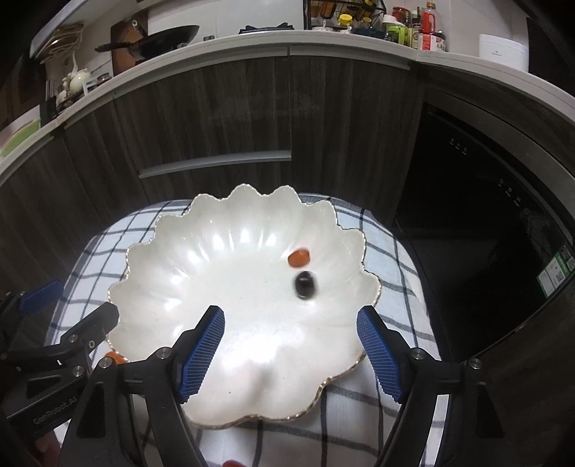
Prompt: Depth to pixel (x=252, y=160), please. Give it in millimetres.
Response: 665 mm.

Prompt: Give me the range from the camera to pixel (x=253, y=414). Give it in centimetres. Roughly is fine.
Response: 12 cm.

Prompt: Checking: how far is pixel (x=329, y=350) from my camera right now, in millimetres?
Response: 180 mm.

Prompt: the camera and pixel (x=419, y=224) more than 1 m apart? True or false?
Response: False.

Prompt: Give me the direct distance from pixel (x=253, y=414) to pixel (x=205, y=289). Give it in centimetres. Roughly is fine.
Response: 17 cm.

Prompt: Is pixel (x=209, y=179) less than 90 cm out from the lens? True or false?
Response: True.

